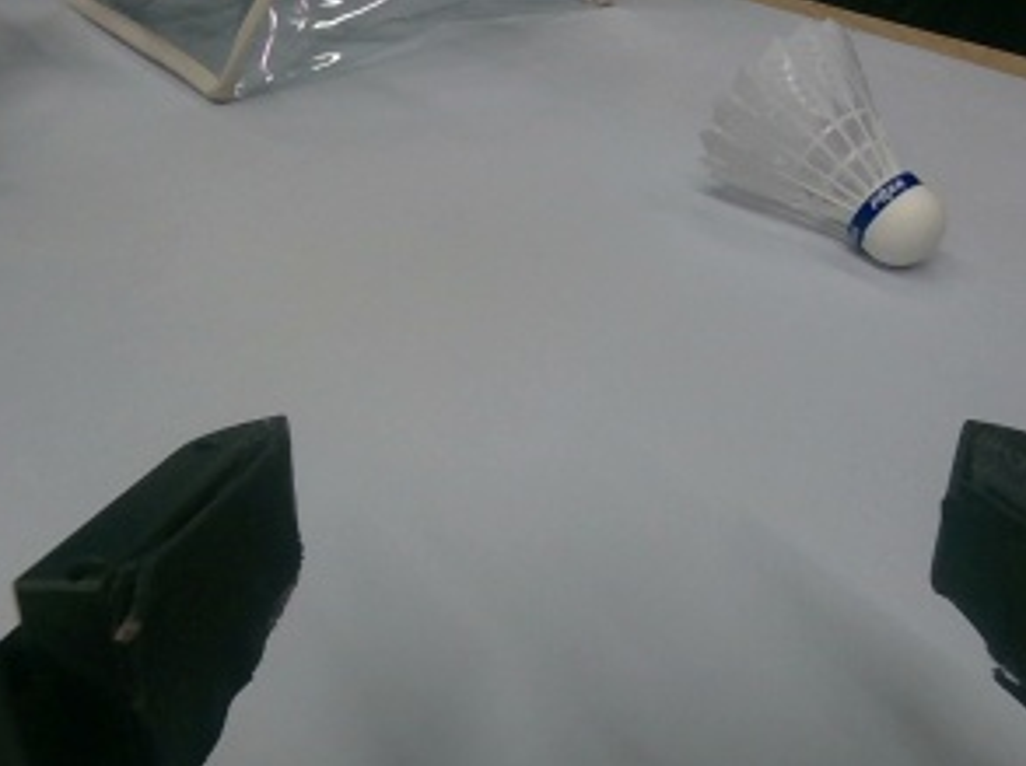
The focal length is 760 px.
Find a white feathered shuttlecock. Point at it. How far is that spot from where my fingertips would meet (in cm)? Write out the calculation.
Where the fingertips would meet: at (598, 460), depth ≈ 11.2 cm
White feathered shuttlecock: at (793, 138), depth ≈ 24.6 cm
Ahead = object depth − fingertip depth = 24.6 − 11.2 = 13.4 cm
Right of the fingertips ≈ 7.4 cm
Down from the fingertips ≈ -9.7 cm
Straight-line distance = √(ahead² + right² + down²) = √(13.4² + 7.4² + (-9.7)²) = 18.1 cm
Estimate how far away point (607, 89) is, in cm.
35.6
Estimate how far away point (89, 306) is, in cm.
23.5
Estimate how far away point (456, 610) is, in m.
0.16
